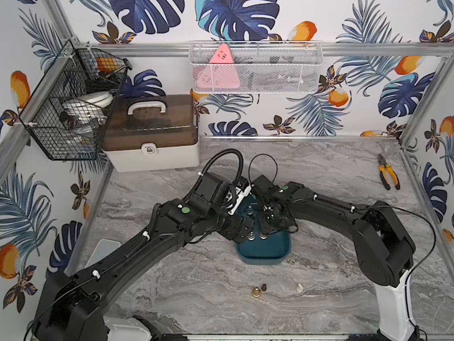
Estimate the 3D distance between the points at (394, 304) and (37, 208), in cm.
89.0
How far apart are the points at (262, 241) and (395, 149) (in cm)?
68.2
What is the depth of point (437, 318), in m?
0.81
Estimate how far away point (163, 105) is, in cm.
104.0
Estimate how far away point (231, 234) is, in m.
0.72
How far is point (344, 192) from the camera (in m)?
1.08
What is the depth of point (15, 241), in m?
0.73
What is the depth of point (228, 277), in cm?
88.7
